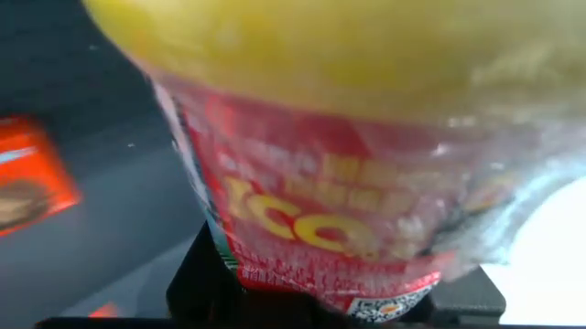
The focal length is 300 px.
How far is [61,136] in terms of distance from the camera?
230 mm

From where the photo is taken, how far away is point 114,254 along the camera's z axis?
0.241 metres

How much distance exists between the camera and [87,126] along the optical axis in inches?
9.44

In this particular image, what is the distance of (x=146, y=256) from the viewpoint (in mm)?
245

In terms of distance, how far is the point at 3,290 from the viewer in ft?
0.678

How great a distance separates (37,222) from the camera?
245mm

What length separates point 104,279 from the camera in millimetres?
225

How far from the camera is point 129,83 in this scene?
0.248 metres

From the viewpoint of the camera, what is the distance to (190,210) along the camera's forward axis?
28.6cm

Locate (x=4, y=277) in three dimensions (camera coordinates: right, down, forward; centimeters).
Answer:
(-21.0, 7.9, 21.4)
